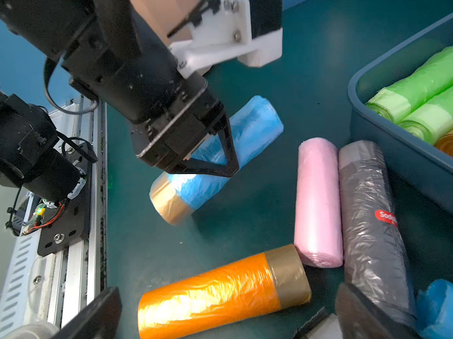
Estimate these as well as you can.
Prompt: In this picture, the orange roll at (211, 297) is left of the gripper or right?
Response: left

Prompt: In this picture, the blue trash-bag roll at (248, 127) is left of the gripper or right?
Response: right

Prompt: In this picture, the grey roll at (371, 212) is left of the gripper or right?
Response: right

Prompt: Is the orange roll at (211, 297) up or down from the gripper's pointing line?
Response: down

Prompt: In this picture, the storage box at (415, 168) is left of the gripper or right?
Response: right

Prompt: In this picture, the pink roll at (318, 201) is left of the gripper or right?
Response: right

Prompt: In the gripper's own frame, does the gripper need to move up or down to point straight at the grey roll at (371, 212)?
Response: down

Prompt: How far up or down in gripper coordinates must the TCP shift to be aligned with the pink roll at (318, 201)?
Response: down: 2.9 centimetres

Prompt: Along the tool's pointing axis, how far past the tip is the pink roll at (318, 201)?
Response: about 12.6 centimetres

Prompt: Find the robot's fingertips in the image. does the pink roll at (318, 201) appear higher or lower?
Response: higher

